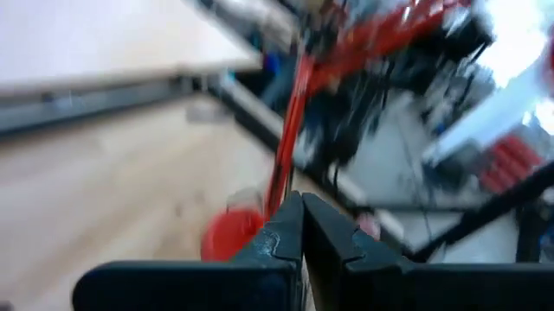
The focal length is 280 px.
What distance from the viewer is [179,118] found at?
0.60 meters

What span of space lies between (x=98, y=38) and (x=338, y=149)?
60.6 cm

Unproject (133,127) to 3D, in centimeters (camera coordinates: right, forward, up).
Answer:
(-26.2, 50.4, 5.5)

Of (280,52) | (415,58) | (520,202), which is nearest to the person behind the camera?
(415,58)

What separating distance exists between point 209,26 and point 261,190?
89.9cm

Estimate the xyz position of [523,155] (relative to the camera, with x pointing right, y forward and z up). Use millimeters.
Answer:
(3281, 3725, 36)

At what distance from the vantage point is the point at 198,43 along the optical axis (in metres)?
0.97

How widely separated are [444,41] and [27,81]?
2.152 feet

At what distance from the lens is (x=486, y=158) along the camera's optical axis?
140.83 inches

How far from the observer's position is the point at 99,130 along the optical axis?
450mm

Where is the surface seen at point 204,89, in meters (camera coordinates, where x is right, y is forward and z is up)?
(-0.203, 0.768, 0.188)

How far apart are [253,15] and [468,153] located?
3.28 metres

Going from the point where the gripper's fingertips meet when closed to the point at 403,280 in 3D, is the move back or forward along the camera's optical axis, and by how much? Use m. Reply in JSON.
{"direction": "back", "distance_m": 0.072}

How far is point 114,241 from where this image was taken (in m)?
0.34

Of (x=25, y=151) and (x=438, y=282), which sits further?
(x=25, y=151)

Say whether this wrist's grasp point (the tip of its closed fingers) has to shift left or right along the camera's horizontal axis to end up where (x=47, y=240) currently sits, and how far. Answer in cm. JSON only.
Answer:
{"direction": "left", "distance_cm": 26.1}

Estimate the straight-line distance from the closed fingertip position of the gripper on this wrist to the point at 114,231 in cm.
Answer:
33.4

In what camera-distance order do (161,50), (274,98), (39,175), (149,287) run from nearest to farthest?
(149,287) < (39,175) < (161,50) < (274,98)

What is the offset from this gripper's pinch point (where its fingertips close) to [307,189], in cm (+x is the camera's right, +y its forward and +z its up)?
(6.4, 61.0, -6.3)

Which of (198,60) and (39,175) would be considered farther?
(198,60)

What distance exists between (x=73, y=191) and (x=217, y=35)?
3.205ft

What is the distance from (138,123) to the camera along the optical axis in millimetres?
518

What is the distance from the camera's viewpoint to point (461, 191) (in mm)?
3719

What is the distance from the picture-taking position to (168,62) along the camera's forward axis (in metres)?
0.73

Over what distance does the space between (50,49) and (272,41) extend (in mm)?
1760

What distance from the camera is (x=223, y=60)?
1000mm

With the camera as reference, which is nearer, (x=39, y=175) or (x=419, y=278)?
(x=419, y=278)
